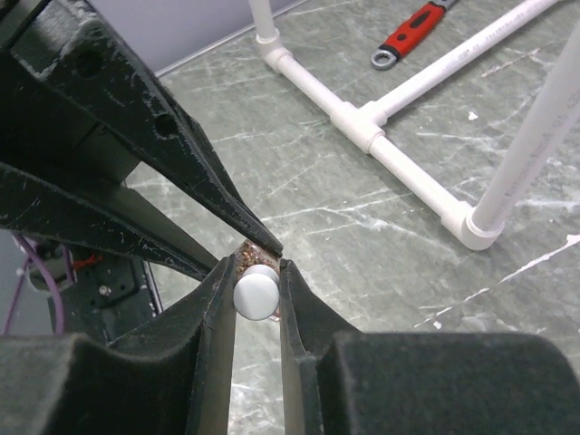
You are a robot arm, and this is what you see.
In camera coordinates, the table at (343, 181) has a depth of 47.7 cm.
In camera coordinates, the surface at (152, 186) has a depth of 52.7 cm.
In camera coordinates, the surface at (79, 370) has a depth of 3.4 cm.
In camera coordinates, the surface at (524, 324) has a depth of 37.4 cm.
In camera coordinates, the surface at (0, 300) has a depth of 48.6 cm.
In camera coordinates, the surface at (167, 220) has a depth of 17.8 cm.
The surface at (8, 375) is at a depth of 3.0 cm.
